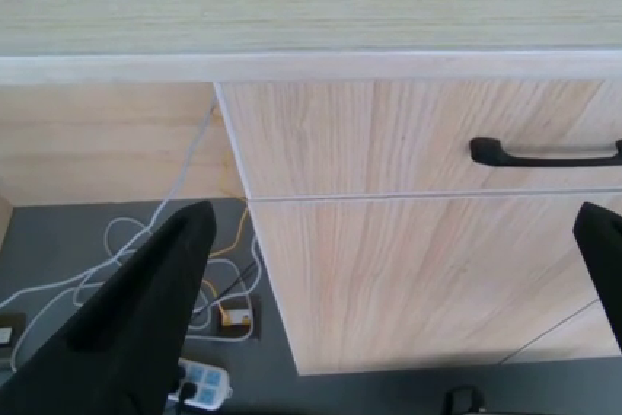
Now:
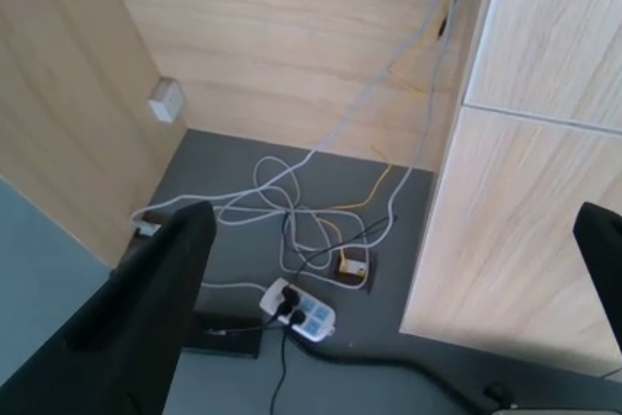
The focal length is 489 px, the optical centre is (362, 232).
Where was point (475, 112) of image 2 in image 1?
[265, 205]
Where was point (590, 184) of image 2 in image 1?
[414, 237]
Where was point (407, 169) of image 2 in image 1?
hidden
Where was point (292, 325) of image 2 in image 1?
[183, 400]
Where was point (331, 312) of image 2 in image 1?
[223, 373]
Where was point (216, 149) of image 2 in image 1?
[53, 223]
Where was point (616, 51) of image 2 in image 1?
[380, 133]
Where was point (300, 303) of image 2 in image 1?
[187, 374]
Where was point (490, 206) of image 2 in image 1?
[326, 271]
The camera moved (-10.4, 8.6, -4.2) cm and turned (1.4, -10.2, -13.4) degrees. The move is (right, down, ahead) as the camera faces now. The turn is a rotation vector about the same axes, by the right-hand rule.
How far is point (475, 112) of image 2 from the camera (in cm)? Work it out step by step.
Same point in image 1: (265, 205)
Lens distortion: small
Without the rotation = (265, 205) rotated by (-1.4, 10.2, 13.4) degrees = (360, 206)
Shift in x = 360 − 475 = -115 px
Pixels from centre = 360 − 362 = -2 px
Depth = (focal length × move right − pixels from centre × move ahead) / shift = (489 × (-10.4) − (-2) × (-4.2)) / (-115) = (-5085.6 − 8.4) / (-115) = -5094 / (-115) = 44.3 cm
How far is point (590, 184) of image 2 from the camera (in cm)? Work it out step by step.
Same point in image 1: (414, 237)
Lens distortion: small
Without the rotation = (414, 237) rotated by (-1.4, 10.2, 13.4) degrees = (500, 272)
Shift in x = 500 − 590 = -90 px
Pixels from centre = 500 − 362 = 138 px
Depth = (focal length × move right − pixels from centre × move ahead) / shift = (489 × (-10.4) − 138 × (-4.2)) / (-90) = (-5085.6 − (-579.6)) / (-90) = -4506 / (-90) = 50.1 cm
